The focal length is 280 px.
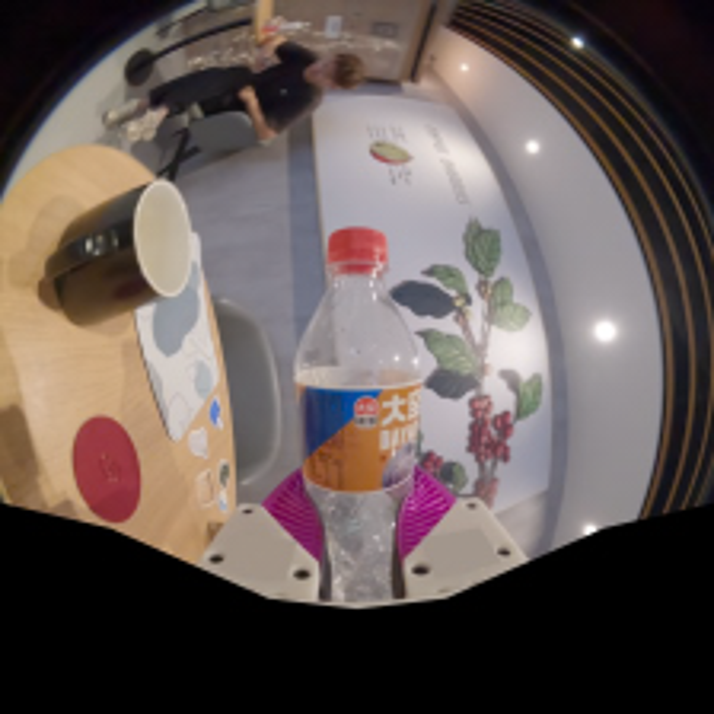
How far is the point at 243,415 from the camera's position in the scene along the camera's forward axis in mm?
1016

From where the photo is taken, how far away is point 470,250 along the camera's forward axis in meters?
1.332

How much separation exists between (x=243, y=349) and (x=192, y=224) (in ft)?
2.951

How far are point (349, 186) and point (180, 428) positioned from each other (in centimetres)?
143.9

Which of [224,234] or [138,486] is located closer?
[138,486]

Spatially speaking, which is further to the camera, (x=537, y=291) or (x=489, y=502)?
(x=537, y=291)

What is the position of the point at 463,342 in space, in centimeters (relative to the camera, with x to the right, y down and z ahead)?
(51.5, -6.4, 128.2)

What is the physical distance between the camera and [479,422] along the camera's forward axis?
4.139ft

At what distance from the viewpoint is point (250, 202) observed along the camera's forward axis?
50.49 inches

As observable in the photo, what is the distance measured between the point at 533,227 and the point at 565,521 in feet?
6.684

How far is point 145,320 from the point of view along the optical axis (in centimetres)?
24.6

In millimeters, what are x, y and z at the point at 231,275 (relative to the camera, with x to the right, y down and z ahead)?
(-625, -398, 1246)

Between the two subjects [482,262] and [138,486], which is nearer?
[138,486]

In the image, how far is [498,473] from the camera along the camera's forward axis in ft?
4.112

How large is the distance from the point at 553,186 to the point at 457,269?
985 mm

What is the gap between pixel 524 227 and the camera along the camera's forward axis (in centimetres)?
140.9

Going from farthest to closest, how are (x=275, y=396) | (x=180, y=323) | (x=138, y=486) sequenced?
(x=275, y=396) > (x=180, y=323) > (x=138, y=486)

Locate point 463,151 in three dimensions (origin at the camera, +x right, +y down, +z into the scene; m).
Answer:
(0.736, -1.411, 1.424)

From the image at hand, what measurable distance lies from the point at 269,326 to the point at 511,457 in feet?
4.642

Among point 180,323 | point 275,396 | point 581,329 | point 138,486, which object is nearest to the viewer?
point 138,486

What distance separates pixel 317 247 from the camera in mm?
1290

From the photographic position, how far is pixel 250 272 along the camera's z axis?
1.255 m

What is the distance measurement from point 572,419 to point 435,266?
1289mm
